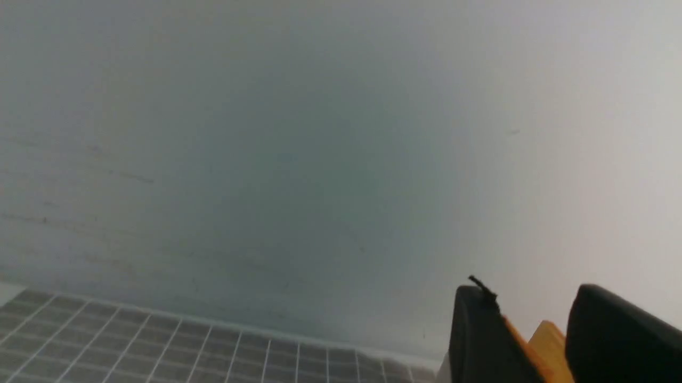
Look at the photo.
1. Check whether the surface at (485, 318) lies at a greater depth than the surface at (605, 264).
[1] Yes
[2] No
[2] No
2. Need depth of the surface at (579, 44) from the camera.
[1] 328 millimetres
[2] 194 millimetres
[3] 556 millimetres
[3] 556 millimetres
3. Estimate the distance from the camera to the surface at (430, 26).
[1] 536 millimetres
[2] 792 millimetres
[1] 536 millimetres
4. What's the distance to the surface at (310, 164) from the camera position?
[1] 1064 millimetres
[2] 581 millimetres
[2] 581 millimetres
